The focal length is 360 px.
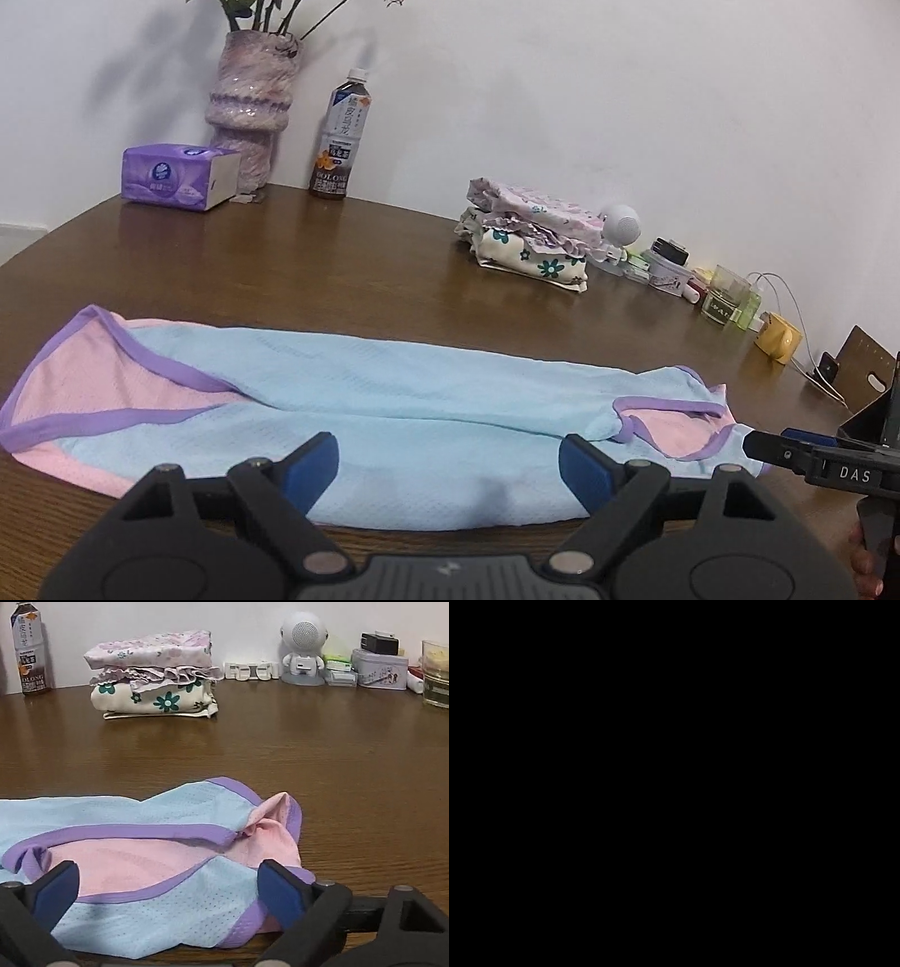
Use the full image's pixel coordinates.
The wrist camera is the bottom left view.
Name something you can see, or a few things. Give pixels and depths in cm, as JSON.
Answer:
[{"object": "wooden table", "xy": [386, 800], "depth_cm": 29.5}]

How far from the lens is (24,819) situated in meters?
0.260

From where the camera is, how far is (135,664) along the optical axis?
43.9cm

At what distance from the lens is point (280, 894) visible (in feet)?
0.399

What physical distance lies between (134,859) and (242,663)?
1.694ft

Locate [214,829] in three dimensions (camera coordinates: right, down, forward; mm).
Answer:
(-6, 29, 235)

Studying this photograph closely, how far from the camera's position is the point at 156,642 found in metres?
0.444

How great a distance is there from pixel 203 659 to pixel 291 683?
243mm

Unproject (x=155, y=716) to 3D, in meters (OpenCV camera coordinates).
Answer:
(-0.094, -0.095, 0.484)

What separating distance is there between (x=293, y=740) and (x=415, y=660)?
0.477 metres

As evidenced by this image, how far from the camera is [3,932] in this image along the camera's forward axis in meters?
0.063

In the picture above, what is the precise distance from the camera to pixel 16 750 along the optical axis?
0.397 metres

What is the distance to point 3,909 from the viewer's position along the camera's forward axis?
2.80 inches

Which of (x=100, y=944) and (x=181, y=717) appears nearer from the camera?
(x=100, y=944)

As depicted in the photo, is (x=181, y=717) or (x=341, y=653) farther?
(x=341, y=653)

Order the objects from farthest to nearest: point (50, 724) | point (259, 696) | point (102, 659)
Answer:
point (259, 696), point (50, 724), point (102, 659)

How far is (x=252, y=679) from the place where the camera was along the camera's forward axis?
0.656 m

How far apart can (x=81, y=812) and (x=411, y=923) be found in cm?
24.3
